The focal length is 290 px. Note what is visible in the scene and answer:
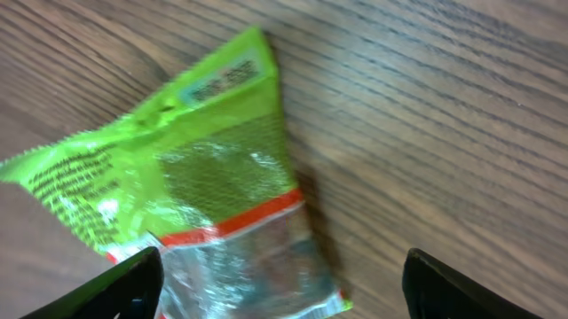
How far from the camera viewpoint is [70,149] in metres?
0.130

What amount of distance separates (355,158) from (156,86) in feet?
0.393

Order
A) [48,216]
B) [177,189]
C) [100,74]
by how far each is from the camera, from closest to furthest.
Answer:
[177,189] < [100,74] < [48,216]

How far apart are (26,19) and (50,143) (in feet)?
0.224

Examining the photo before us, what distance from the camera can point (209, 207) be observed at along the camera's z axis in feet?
0.448

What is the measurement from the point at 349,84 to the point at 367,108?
0.66 inches

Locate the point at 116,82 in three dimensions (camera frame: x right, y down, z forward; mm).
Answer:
(-93, -42, 161)

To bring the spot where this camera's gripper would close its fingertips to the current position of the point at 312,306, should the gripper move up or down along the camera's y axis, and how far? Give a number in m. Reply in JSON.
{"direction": "down", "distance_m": 0.050}

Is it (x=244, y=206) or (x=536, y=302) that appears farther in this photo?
(x=536, y=302)

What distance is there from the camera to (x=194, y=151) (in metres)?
0.134

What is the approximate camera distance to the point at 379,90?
15.6 cm

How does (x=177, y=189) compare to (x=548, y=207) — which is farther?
(x=548, y=207)

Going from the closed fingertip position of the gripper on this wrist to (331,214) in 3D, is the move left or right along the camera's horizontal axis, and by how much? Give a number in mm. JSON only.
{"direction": "right", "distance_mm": 31}

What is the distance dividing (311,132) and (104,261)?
6.45 inches

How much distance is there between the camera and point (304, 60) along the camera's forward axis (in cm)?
15.4

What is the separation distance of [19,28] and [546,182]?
30.7 centimetres

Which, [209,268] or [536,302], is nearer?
[209,268]

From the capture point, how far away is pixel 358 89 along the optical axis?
156 millimetres

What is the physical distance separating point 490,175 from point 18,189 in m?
0.289

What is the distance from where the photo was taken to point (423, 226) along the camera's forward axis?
6.91 inches

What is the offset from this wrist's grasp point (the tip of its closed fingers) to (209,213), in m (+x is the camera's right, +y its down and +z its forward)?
(-0.034, -0.009, 0.042)

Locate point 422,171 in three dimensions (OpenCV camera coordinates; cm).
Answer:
(8.2, 0.8, 16.7)

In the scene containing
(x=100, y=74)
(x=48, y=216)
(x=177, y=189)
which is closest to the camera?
(x=177, y=189)

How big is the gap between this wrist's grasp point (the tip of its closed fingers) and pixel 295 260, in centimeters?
6.3

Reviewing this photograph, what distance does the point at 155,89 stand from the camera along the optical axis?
0.161 meters

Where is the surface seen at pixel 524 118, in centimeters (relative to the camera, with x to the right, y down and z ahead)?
(13.3, -2.2, 15.6)

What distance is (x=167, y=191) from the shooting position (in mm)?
134
